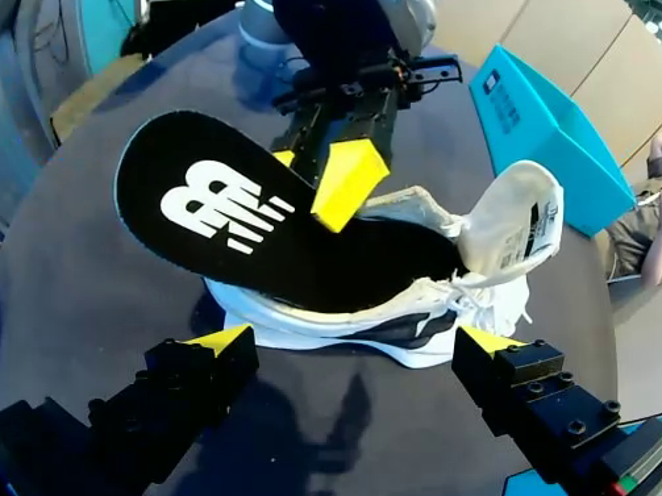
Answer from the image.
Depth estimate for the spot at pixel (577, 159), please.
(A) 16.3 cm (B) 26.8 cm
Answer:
B
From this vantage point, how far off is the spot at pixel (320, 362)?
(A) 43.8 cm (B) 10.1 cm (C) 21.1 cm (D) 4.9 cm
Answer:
C
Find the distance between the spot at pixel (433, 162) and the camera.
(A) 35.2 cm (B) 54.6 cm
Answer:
A
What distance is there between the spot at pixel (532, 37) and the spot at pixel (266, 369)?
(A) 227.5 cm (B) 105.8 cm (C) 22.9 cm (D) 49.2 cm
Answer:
A
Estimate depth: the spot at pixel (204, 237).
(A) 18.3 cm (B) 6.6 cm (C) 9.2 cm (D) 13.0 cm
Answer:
C
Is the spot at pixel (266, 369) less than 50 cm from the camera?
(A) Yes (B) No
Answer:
A
